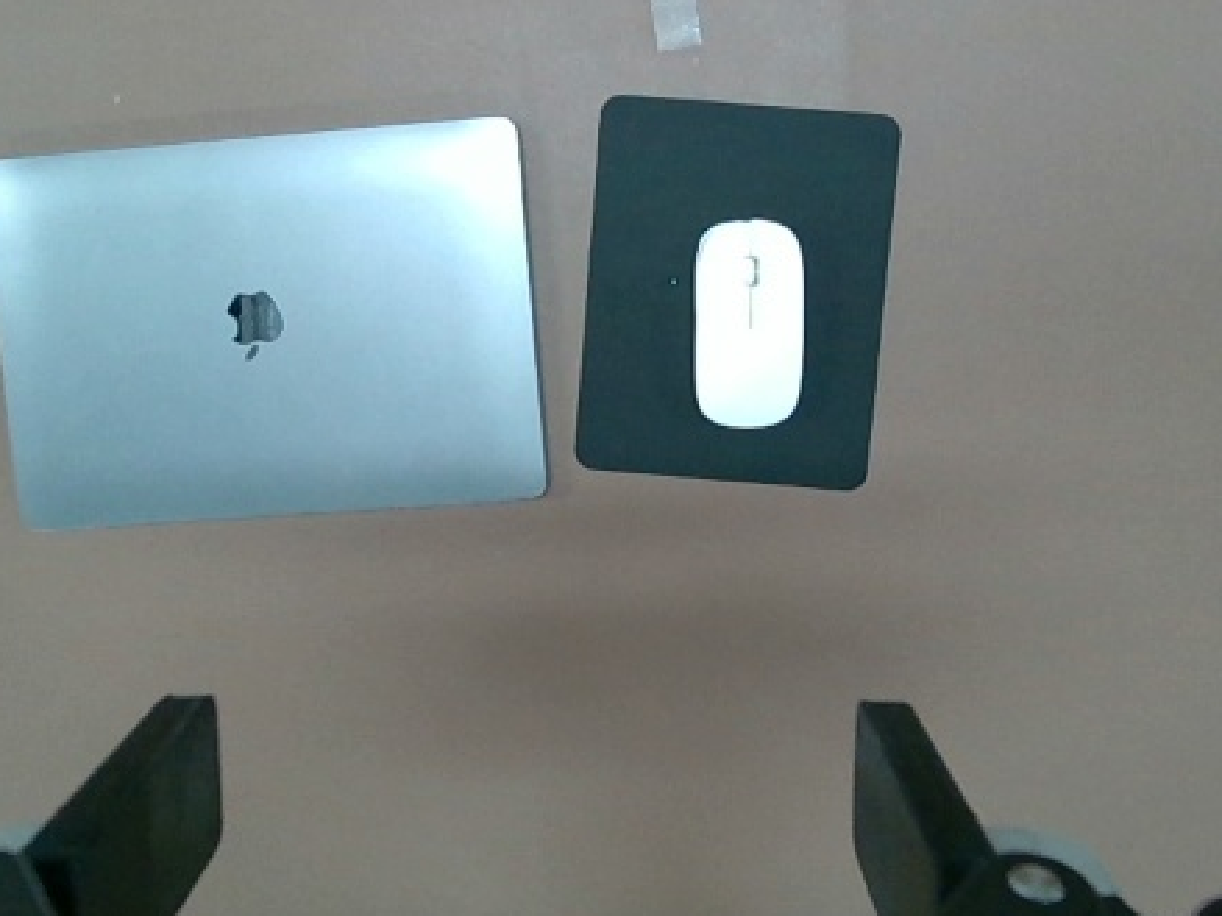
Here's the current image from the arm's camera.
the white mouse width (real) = 0.056m
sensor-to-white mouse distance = 0.574m
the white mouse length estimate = 0.111m
